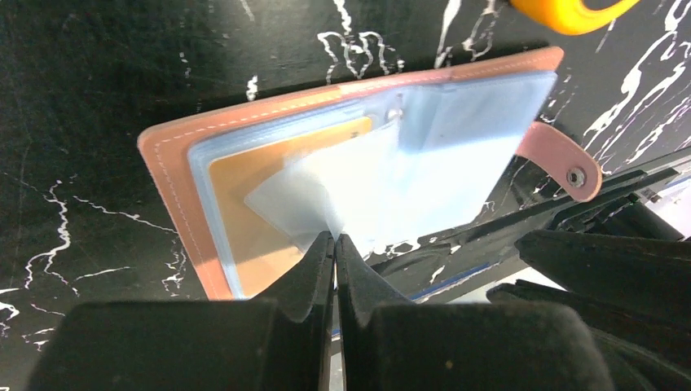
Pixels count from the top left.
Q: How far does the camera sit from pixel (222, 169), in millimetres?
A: 109 millimetres
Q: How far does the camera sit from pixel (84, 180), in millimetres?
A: 96 millimetres
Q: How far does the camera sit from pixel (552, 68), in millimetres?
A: 147 millimetres
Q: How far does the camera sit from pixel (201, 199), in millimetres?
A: 115 millimetres
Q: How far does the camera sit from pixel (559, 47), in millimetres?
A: 144 millimetres
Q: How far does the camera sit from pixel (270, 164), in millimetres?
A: 117 millimetres
